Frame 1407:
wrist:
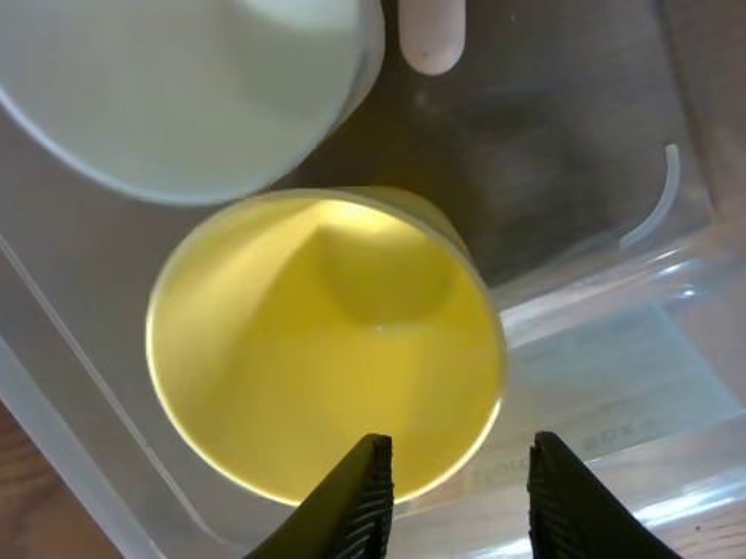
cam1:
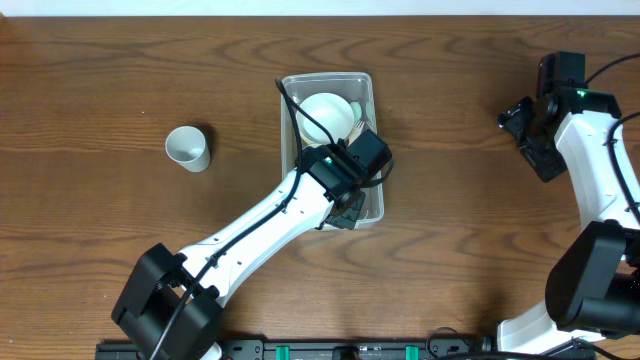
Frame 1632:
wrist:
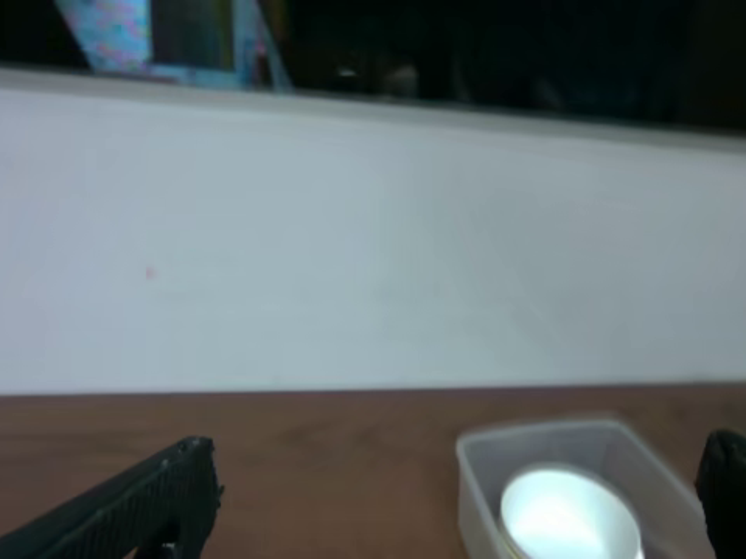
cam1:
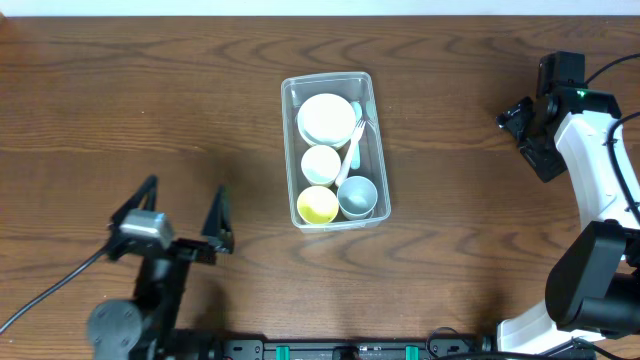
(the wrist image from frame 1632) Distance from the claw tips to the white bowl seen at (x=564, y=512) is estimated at 43 cm.
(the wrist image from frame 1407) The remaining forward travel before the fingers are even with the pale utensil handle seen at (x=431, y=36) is 11 cm.
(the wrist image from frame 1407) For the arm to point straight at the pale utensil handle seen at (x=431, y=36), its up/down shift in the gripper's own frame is 7 cm up.
